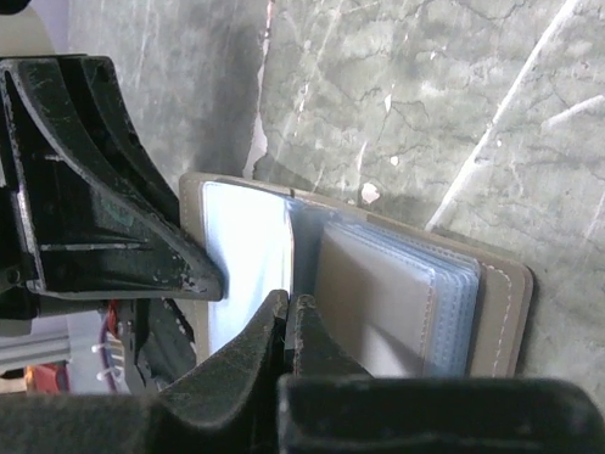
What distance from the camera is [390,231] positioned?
0.523 ft

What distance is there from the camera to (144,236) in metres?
0.229

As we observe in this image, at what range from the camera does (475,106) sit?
132 millimetres

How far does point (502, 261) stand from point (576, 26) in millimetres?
53

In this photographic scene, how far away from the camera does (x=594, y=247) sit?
0.355ft

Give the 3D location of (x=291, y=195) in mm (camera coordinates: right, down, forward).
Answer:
(-4, -12, 203)

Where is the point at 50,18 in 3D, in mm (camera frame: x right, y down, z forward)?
(-296, -244, 629)

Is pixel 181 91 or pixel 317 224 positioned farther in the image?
pixel 181 91

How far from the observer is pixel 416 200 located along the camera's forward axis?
0.152m

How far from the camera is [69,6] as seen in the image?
0.609m

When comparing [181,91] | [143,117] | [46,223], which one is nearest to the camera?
[46,223]

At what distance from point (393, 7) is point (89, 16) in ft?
1.511

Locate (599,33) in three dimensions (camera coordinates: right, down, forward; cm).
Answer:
(6.0, -3.9, 10.5)

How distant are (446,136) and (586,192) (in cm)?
4.2

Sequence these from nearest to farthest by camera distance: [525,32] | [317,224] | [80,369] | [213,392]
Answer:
[213,392], [525,32], [317,224], [80,369]

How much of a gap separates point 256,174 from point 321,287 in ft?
0.255

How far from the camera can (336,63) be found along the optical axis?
18.2 centimetres

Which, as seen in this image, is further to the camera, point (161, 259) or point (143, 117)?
point (143, 117)

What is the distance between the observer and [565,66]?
0.366ft

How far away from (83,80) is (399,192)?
155mm

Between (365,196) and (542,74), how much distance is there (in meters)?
0.069

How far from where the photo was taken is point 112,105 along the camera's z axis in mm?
242

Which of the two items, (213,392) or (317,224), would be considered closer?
(213,392)
